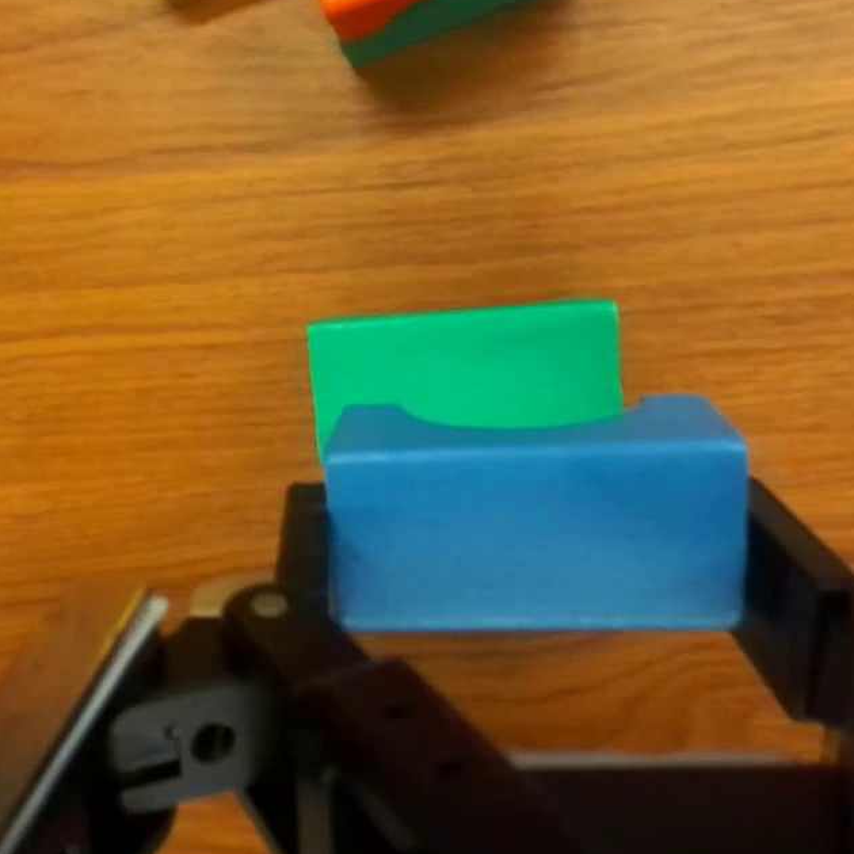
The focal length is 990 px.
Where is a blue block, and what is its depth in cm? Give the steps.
Location: (510, 529)
Opposite edges: (330, 514), (747, 512)
Apparent size = sqrt((747 - 330)^2 + (514 - 512)^2) = 417 px
Real size ≈ 6.2 cm
Depth = focal length * real size / apparent size = 990 * 6.2 / 417 = 14.7 cm
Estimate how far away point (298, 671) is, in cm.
10.5
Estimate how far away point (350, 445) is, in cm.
15.4
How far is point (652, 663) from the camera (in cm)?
26.8
